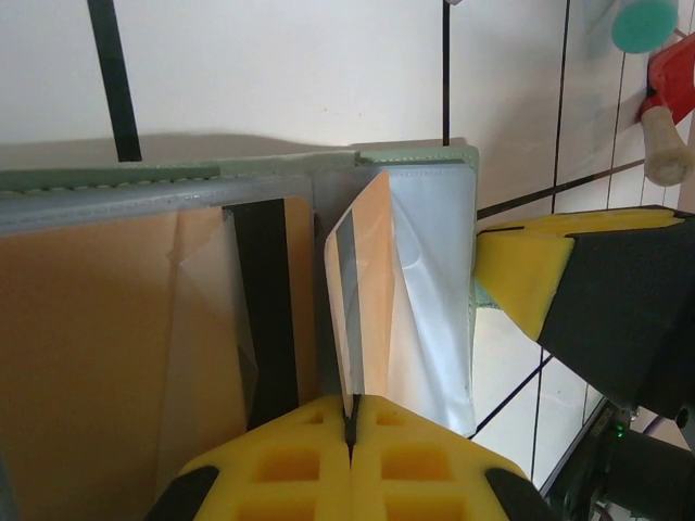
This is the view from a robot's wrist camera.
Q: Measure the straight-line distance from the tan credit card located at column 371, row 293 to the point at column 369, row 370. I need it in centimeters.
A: 1.9 centimeters
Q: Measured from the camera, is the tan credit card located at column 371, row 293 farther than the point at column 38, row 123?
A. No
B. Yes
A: B. Yes
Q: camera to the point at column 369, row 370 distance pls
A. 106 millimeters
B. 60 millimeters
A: A. 106 millimeters
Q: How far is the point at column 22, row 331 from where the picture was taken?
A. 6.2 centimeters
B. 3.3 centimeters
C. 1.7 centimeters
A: A. 6.2 centimeters
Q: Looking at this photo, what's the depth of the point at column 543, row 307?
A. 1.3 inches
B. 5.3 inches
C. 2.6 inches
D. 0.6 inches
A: B. 5.3 inches
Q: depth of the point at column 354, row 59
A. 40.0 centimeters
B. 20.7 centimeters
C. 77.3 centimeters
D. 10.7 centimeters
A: D. 10.7 centimeters
